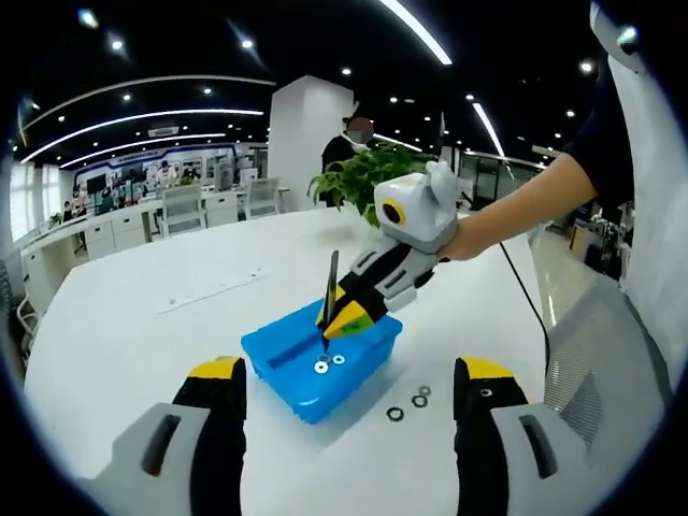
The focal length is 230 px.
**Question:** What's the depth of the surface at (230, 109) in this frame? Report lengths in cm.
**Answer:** about 365.6 cm

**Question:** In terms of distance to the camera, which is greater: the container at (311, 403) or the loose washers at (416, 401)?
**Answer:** the loose washers

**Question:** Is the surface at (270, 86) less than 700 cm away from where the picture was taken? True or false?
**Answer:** true

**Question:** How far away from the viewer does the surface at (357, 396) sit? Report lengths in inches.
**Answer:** about 8.9 in

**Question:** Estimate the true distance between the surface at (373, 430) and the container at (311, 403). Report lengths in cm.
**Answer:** about 7.8 cm

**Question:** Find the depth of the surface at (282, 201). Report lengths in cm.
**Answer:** about 304.7 cm

